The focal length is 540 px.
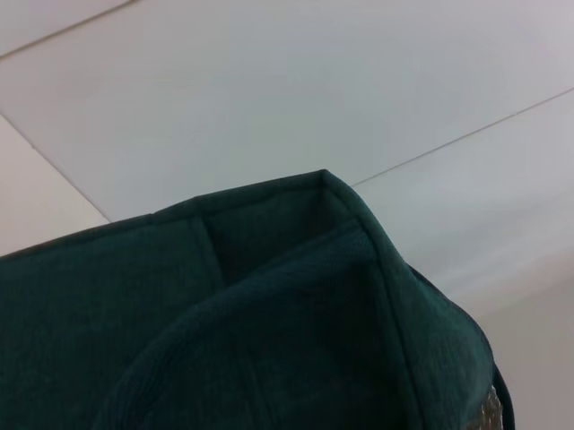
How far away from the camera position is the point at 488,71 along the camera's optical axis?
61.5 cm

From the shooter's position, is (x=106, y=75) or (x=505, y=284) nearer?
(x=106, y=75)

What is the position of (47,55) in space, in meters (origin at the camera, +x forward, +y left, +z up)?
(0.405, 0.172, 0.119)

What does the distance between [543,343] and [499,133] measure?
1106 mm

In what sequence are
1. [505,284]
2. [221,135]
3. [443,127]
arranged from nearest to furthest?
[221,135], [443,127], [505,284]

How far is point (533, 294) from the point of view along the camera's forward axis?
1650mm

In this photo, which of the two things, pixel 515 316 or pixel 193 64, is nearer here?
pixel 193 64

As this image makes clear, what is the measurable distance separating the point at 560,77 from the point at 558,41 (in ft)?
0.25

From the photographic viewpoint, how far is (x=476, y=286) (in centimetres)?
134.2

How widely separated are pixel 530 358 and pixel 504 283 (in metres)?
0.34

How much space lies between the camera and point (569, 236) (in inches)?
49.42

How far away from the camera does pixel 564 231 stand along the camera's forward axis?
1.21 metres

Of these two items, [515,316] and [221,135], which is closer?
[221,135]

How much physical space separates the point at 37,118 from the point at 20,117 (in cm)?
1.3

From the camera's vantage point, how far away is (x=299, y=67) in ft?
1.66

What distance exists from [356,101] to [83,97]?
0.27m

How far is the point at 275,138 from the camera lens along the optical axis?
1.904 feet

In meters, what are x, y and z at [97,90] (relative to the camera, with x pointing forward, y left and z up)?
(0.448, 0.149, 0.103)

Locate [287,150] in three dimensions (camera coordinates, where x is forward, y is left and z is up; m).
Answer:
(0.606, -0.007, 0.075)

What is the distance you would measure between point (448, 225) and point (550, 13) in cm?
45.0

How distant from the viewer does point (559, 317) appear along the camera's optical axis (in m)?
1.62

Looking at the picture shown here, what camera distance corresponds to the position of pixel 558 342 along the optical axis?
1.61 metres

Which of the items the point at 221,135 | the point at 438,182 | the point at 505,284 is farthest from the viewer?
the point at 505,284
